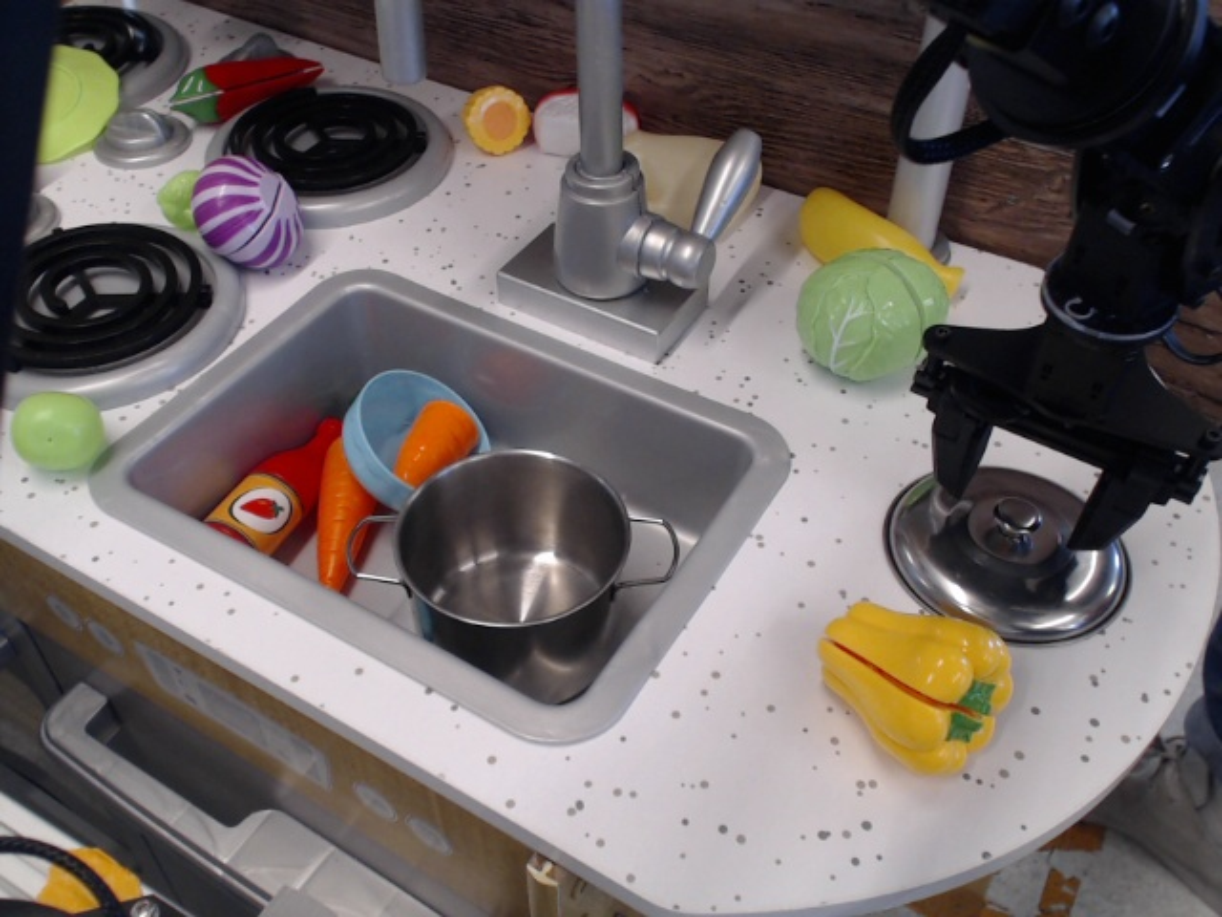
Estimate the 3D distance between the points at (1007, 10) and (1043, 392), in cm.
20.0
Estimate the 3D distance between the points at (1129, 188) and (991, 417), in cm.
10.5
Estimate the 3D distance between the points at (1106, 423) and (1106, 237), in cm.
7.4
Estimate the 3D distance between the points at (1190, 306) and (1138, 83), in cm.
12.5
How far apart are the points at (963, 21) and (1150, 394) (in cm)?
21.0
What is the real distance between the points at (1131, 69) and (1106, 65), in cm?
0.5
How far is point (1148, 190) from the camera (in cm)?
33.0
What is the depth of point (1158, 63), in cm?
23.0
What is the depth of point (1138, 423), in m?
0.380
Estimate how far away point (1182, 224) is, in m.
0.322
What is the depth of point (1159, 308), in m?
0.346
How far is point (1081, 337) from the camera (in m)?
0.348
